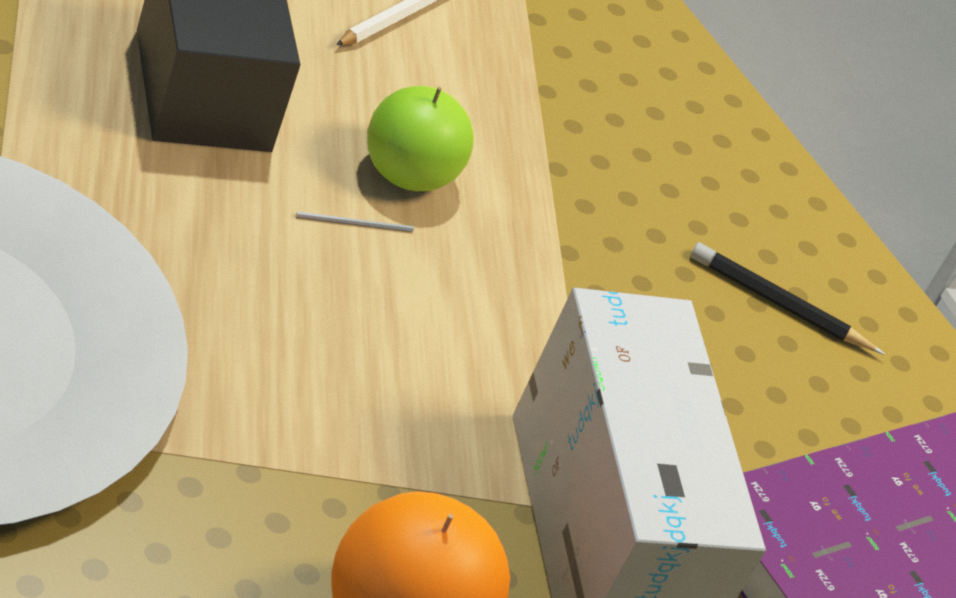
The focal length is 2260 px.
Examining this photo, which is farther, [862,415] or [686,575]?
[862,415]

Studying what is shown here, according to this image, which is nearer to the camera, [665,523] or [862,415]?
[665,523]

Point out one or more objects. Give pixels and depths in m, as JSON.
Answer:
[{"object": "pencil", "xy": [780, 297], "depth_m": 1.302}]

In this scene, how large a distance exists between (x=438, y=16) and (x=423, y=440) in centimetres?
35.6

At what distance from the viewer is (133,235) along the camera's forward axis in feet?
3.825

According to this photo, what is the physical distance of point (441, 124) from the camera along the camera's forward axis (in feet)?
4.085

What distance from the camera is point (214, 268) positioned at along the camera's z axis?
1.188 meters

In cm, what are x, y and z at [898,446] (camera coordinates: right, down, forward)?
(22.5, 7.9, 121.2)

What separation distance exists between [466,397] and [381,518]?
175mm

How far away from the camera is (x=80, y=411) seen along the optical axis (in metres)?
1.081

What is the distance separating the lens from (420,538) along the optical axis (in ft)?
3.288

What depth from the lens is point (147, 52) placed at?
1270 mm

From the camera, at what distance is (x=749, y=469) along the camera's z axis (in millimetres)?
1206

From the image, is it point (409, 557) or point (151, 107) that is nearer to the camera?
point (409, 557)

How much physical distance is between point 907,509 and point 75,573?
43.6 cm

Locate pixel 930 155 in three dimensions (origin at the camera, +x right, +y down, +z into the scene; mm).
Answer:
(586, -186, 2927)

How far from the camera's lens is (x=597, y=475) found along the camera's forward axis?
1059mm
